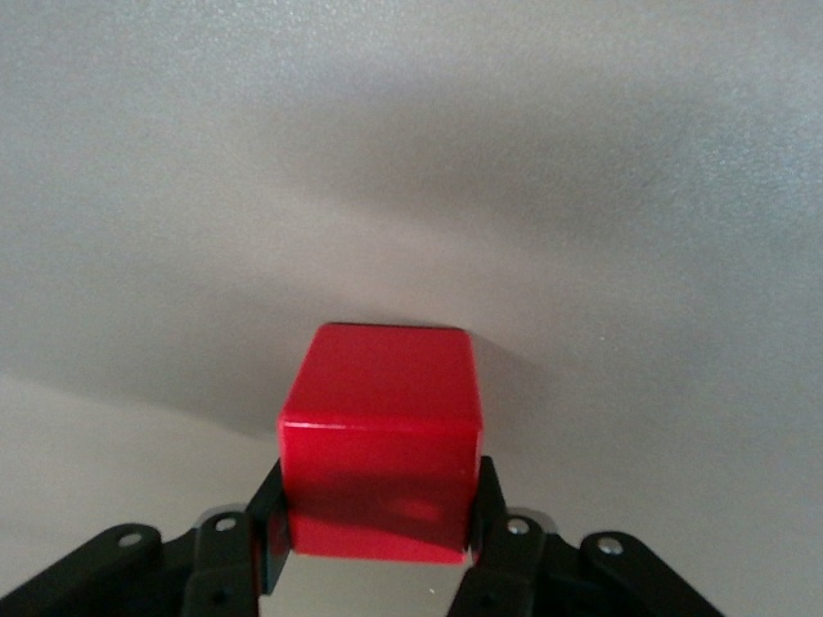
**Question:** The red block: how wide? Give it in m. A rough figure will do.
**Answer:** 0.05 m.

